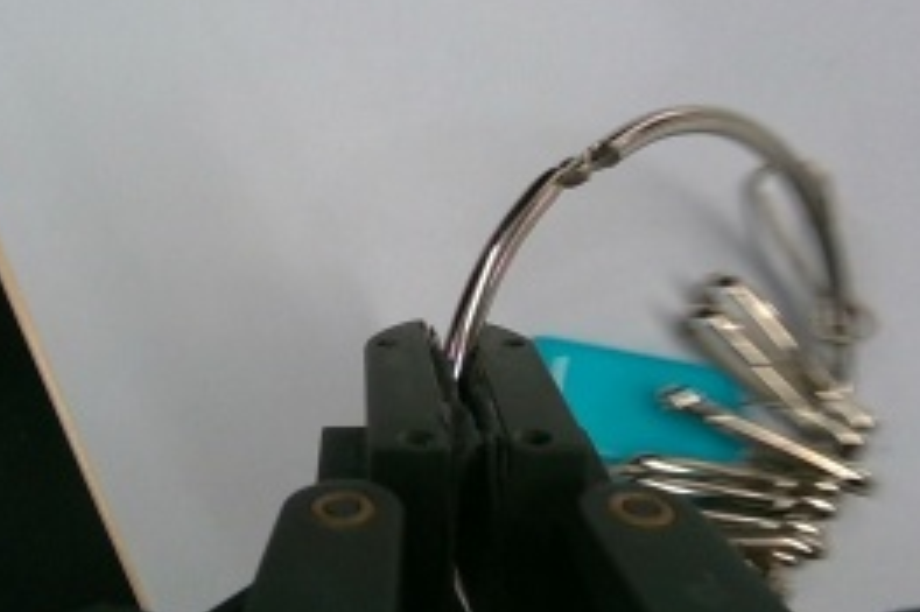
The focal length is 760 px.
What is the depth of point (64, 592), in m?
0.26
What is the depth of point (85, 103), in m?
0.18
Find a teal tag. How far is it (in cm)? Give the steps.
Pixel: (592, 396)
Opposite edges: (627, 455), (645, 355)
Span in the image = √((645 − 627)² + (455 − 355)²) = 102 px
Real span ≈ 2.0 cm
Depth = focal length × real span / span in the image = 760 × 2.0 / 102 = 14.9 cm
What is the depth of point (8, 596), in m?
0.26
